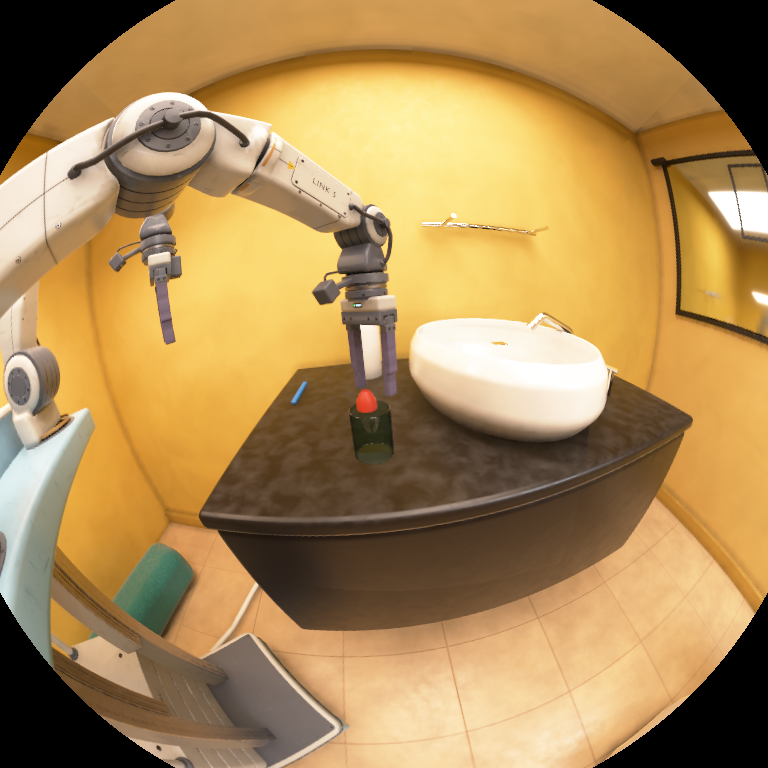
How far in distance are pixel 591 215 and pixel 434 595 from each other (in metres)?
1.746

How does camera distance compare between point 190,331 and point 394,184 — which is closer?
point 394,184

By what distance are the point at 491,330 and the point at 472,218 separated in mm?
483

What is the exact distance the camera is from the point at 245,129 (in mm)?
130

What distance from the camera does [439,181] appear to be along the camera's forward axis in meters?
0.838

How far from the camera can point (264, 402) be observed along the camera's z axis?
3.651 feet

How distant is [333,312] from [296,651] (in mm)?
1523

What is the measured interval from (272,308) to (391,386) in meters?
0.807

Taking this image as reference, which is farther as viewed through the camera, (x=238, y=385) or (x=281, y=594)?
(x=238, y=385)

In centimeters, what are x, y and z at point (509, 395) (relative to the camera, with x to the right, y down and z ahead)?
(21.2, 1.9, 41.0)

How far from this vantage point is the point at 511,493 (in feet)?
1.127

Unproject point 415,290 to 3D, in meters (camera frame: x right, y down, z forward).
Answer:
(0.125, -0.372, 0.998)

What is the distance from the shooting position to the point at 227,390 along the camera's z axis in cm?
107.9

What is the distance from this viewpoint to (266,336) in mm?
1013

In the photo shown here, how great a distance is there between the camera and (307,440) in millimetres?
536

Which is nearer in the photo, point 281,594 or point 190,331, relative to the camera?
point 281,594

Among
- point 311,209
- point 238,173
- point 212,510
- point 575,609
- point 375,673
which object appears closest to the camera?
point 238,173

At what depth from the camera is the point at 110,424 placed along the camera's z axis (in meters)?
0.979

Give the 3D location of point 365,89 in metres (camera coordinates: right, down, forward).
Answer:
(-0.082, -1.312, 0.636)

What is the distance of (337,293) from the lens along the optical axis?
313 millimetres

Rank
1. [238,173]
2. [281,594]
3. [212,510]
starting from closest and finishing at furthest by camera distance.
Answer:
[238,173]
[212,510]
[281,594]

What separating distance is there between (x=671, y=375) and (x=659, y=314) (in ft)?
1.440

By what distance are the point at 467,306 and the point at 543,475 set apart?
827 millimetres
